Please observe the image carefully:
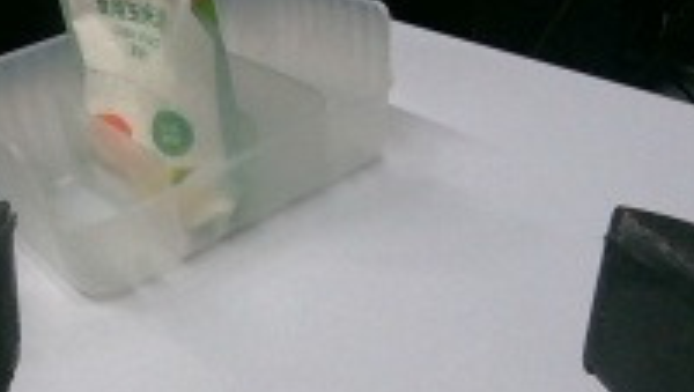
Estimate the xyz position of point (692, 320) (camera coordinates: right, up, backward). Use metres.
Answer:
(0.036, -0.013, -0.085)

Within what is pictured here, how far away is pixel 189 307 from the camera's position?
1.197 ft

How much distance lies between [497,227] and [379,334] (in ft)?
0.35

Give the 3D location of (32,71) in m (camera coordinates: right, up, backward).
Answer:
(-0.188, 0.075, -0.431)

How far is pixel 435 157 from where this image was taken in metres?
0.48

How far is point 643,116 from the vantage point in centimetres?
52.2

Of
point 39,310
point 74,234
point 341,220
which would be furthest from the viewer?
point 341,220

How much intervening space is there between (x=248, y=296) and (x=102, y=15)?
0.574 feet

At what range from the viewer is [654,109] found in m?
0.53

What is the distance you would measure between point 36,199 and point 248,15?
231mm

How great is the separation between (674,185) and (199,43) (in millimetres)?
273

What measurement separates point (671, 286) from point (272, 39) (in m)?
0.46

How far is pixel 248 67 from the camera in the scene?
46.5 cm

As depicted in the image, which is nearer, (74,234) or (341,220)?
(74,234)

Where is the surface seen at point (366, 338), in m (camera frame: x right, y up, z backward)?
(0.007, -0.065, -0.347)

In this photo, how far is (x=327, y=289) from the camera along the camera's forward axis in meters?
0.38

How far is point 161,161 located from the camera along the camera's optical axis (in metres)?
0.38

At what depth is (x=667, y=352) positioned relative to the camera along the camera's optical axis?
0.09 meters

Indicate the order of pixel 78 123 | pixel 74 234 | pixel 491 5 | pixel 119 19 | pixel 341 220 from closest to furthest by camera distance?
1. pixel 74 234
2. pixel 119 19
3. pixel 341 220
4. pixel 78 123
5. pixel 491 5

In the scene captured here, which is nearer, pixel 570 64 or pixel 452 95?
pixel 452 95

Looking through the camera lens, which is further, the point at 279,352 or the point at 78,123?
the point at 78,123

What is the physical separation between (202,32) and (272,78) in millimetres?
98

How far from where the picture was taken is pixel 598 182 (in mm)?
456
